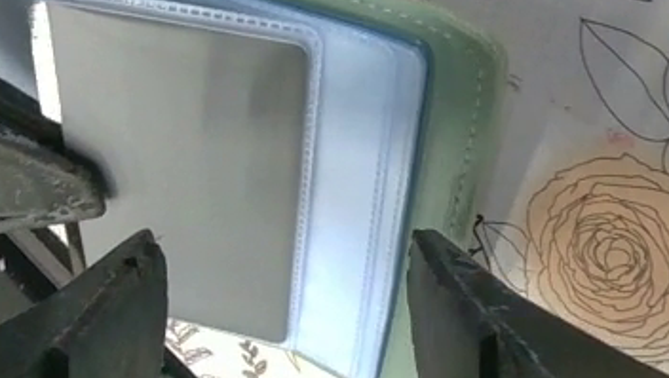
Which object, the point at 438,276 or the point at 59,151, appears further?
the point at 59,151

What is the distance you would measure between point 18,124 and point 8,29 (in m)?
0.033

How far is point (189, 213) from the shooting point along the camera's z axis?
0.565 ft

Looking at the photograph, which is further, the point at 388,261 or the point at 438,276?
the point at 388,261

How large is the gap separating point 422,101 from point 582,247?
1.82 inches

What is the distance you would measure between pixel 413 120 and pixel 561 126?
33 mm

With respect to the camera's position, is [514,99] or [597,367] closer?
[597,367]

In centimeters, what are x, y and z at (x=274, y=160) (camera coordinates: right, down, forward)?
(-1.2, -0.6, 15.8)

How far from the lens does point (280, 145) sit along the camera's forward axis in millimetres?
156

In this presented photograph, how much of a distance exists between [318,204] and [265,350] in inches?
3.01

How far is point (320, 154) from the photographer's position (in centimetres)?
15.5

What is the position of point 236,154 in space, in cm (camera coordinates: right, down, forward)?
(-1.9, -0.7, 16.0)

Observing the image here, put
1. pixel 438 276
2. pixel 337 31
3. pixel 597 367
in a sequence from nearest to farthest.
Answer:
1. pixel 597 367
2. pixel 438 276
3. pixel 337 31

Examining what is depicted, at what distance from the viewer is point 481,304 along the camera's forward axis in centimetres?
10.5

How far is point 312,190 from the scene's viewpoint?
0.525ft

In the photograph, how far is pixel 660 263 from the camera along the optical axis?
15.1cm

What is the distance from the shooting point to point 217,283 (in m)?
0.183

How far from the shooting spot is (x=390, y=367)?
0.185 meters

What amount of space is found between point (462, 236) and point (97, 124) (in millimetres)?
77

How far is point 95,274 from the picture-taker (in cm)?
11.7

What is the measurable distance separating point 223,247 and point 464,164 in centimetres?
5.6

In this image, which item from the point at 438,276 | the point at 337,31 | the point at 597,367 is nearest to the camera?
the point at 597,367

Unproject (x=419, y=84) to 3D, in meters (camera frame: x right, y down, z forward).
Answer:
(0.014, -0.018, 0.138)
